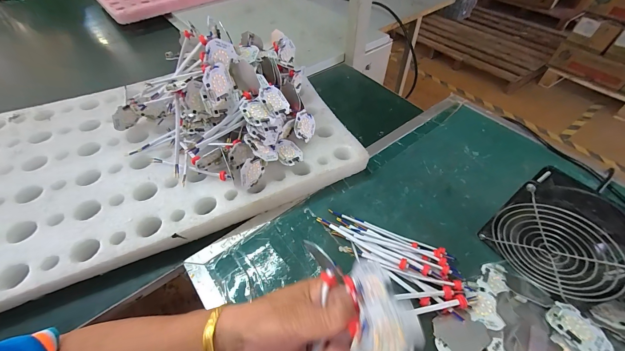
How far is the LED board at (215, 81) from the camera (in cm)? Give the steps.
Endpoints: (208, 66), (225, 96)
Physical size ≈ 4.6 cm
Size in the image = √((225 − 208)² + (96 − 66)²) = 34 px
Focal length ≈ 270 px
Depth = focal length × physical size / size in the image = 270 × 4.6 / 34 = 36.5 cm
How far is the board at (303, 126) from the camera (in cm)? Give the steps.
Endpoints: (305, 110), (300, 139)
Physical size ≈ 4.7 cm
Size in the image = √((305 − 300)² + (139 − 110)²) = 29 px
Depth = focal length × physical size / size in the image = 270 × 4.7 / 29 = 43.8 cm
